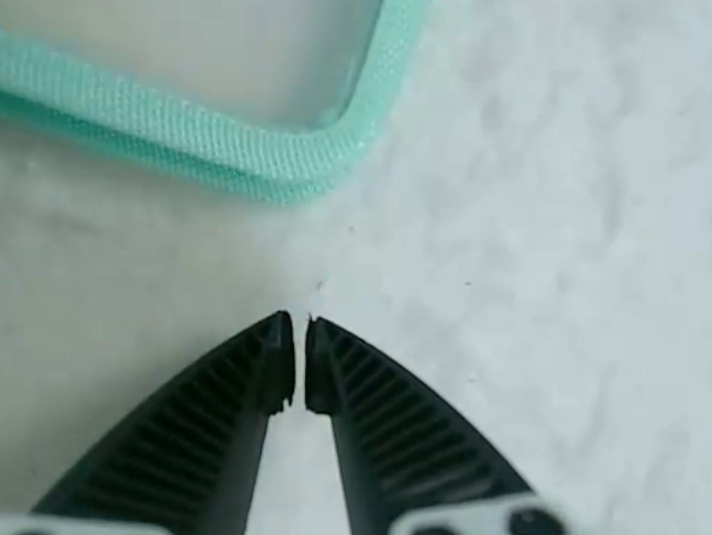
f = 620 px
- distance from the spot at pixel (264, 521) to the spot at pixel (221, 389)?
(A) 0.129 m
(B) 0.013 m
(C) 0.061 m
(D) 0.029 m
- (C) 0.061 m
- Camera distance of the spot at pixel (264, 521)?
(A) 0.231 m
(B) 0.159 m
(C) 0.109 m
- (B) 0.159 m
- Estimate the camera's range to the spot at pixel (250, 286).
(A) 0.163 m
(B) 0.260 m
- (A) 0.163 m
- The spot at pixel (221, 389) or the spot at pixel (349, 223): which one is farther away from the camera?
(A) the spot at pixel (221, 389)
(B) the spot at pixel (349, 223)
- (B) the spot at pixel (349, 223)
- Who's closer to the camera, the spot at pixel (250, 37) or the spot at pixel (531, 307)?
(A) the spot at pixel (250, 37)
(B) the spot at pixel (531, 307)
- (A) the spot at pixel (250, 37)
